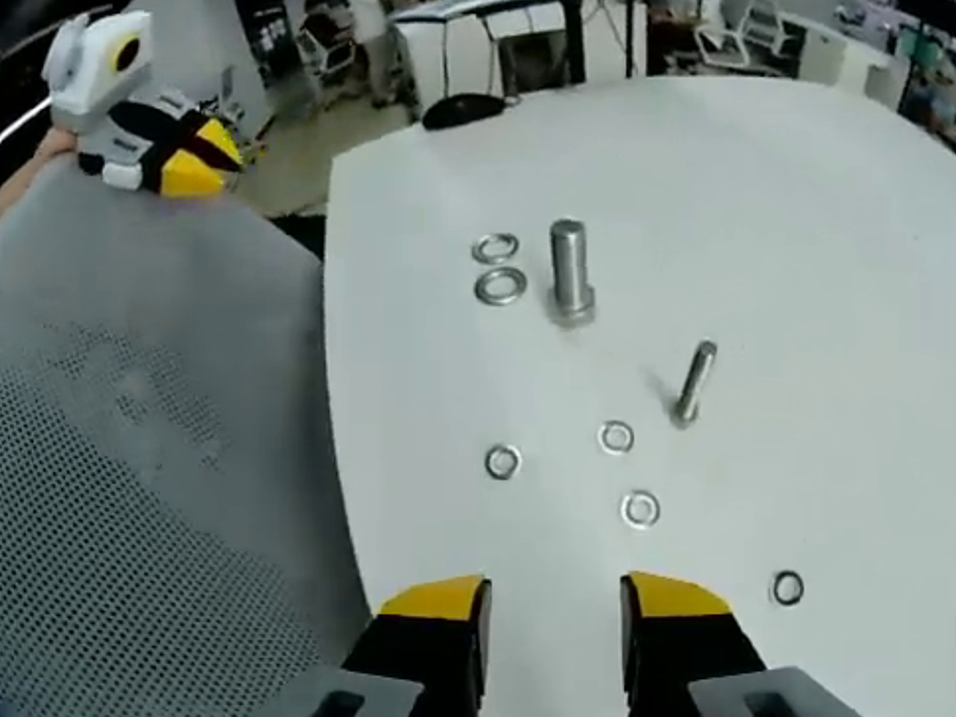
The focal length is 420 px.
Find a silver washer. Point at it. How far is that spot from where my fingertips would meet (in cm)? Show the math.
Where the fingertips would meet: pixel (570, 563), depth ≈ 12.8 cm
Silver washer: pixel (500, 285), depth ≈ 28.5 cm
Forward = object depth - fingertip depth = 28.5 - 12.8 = 15.7 cm
Right of the fingertips ≈ -3.6 cm
Down from the fingertips ≈ -13.1 cm
Total distance = sqrt(forward^2 + right^2 + down^2) = sqrt(15.7^2 + (-3.6)^2 + (-13.1)^2) = 20.8 cm
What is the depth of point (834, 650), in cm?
13.8
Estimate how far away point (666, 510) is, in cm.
19.2
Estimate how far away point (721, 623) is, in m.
0.072
